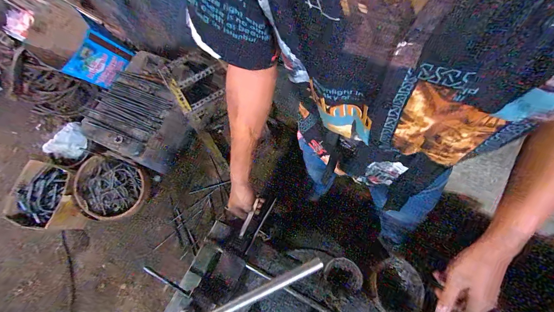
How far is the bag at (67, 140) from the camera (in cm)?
130.3
